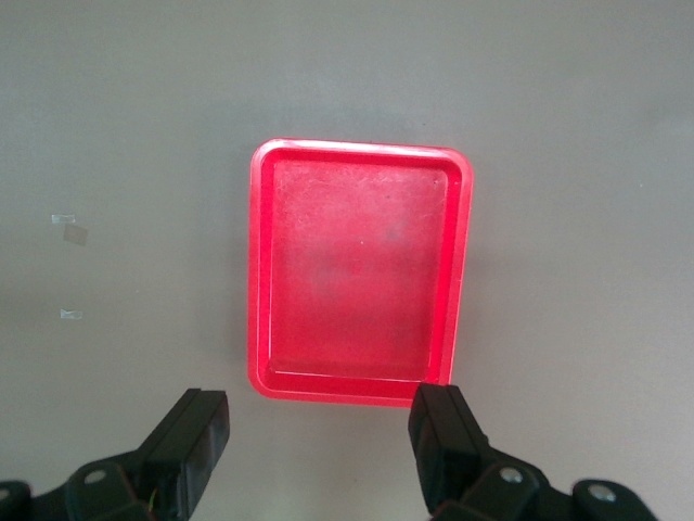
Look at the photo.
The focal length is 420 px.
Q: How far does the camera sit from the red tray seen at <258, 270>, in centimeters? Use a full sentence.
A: Relative to the camera, the red tray seen at <258, 270> sits at a depth of 52.5 cm.
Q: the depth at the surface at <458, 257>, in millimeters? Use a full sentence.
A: The camera sees the surface at <458, 257> at a depth of 516 mm.
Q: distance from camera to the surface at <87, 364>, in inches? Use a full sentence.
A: Along the camera's viewing axis, the surface at <87, 364> is 23.1 in out.
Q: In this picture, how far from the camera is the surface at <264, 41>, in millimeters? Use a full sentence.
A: Looking through the camera, the surface at <264, 41> is about 500 mm away.
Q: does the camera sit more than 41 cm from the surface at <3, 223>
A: Yes.
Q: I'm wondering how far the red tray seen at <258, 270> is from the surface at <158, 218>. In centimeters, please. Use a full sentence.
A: The vector from the surface at <158, 218> to the red tray seen at <258, 270> has a length of 15.2 cm.
